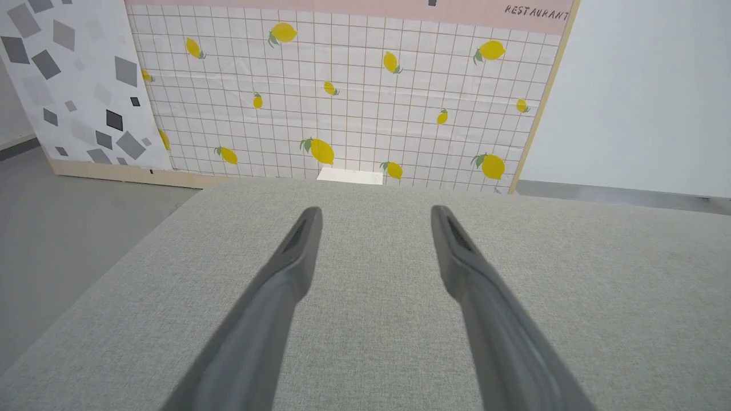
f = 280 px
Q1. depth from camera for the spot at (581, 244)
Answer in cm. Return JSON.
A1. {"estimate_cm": 34.5}

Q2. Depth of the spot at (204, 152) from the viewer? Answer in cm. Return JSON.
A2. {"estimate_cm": 98.9}

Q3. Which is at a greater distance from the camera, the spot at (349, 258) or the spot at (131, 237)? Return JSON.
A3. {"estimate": "spot at (131, 237)"}

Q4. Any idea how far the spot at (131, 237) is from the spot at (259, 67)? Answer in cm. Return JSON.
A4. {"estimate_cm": 67.0}

